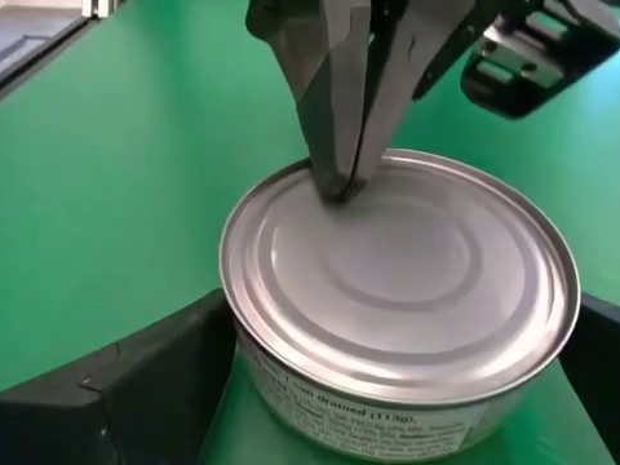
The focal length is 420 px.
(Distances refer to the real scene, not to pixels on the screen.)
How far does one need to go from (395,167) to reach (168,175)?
0.106 m

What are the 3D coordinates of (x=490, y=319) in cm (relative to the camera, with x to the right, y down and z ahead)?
(3.9, 1.9, 8.7)

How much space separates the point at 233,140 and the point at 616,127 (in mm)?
213

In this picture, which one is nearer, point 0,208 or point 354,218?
point 354,218

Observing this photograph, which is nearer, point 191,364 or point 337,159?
point 191,364

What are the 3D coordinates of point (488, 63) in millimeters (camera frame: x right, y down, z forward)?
(73, -68, 164)

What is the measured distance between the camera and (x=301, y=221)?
112 millimetres

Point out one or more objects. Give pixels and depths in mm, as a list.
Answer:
- tin (397,279): 97 mm

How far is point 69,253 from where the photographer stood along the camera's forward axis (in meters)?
0.153

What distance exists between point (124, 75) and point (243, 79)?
7.0 centimetres

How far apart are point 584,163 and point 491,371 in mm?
166

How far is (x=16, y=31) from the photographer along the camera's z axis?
30.7 cm

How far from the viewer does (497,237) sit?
0.104m

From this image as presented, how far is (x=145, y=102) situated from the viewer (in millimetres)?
236

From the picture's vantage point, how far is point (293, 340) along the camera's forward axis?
8.6 centimetres

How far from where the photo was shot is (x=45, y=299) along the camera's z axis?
13.9 cm

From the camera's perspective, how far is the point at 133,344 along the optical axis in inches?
3.07
